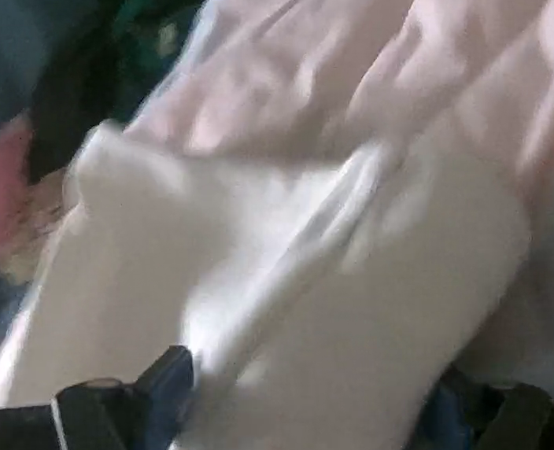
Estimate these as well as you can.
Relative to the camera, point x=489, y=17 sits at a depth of eighteen centimetres.
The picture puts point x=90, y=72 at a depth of ninety-eight centimetres.
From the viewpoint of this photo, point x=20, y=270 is one hundred five centimetres away.
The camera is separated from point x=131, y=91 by ninety-two centimetres.
